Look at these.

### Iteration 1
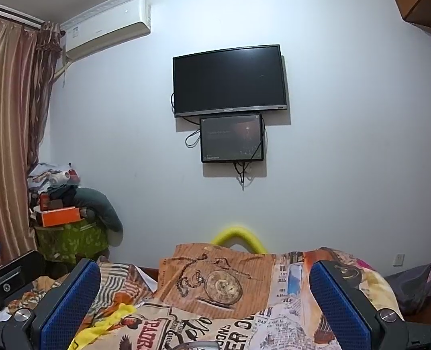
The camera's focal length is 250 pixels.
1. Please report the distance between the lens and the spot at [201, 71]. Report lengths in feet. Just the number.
5.1
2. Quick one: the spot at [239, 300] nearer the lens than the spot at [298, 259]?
yes

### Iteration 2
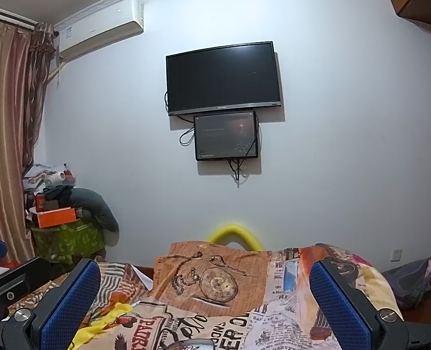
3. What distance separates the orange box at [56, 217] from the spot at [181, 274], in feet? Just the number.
3.8
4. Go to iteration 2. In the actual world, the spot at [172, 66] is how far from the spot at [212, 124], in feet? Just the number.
1.6
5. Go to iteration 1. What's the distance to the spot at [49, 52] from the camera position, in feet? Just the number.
5.8
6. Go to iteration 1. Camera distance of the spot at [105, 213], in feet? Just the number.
5.5
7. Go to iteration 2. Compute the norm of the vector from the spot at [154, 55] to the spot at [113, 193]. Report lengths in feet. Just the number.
3.6
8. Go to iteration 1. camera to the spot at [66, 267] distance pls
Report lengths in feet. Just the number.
4.9
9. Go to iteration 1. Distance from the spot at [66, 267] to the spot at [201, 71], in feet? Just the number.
5.5
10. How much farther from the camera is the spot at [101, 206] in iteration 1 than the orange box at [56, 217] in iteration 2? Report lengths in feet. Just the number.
0.9
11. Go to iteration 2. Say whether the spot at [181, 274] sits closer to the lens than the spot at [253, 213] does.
yes
